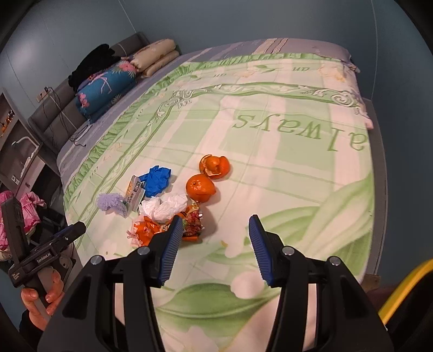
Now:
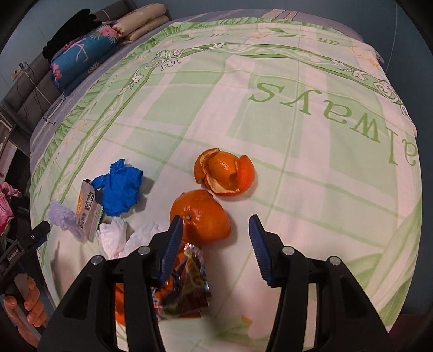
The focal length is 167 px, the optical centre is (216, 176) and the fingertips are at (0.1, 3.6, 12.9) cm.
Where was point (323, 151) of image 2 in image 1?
[272, 151]
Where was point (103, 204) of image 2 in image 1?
[145, 188]
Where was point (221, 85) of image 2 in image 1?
[217, 119]
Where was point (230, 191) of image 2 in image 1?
[216, 174]
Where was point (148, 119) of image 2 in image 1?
[171, 143]
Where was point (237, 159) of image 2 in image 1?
[219, 157]
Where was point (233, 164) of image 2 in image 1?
[217, 160]
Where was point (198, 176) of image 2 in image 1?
[201, 169]
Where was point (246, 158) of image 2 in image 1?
[223, 157]
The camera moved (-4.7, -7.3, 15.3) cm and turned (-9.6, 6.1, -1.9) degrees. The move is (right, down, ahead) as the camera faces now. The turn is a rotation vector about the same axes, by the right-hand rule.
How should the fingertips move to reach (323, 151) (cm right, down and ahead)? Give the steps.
In image 1: (272, 151)
Lens distortion: too large to triangulate
Estimated depth ≈ 17.1 cm
Right of the camera ≈ 13.0 cm
Down from the camera ≈ -2.9 cm
Offset = (right, down, depth) − fingertips = (13.0, -2.9, 17.1) − (0.1, 3.6, 12.9) = (12.9, -6.5, 4.2) cm
Is that point where the fingertips would close? no
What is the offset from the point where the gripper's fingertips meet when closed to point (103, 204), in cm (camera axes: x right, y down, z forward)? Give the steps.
In image 1: (145, 188)
Lens distortion: too large to triangulate
Estimated depth ≈ 18.8 cm
Right of the camera ≈ -15.4 cm
Down from the camera ≈ 3.9 cm
Offset = (right, down, depth) − fingertips = (-15.4, 3.9, 18.8) − (0.1, 3.6, 12.9) = (-15.5, 0.3, 5.9) cm
Is that point where the fingertips would close? no
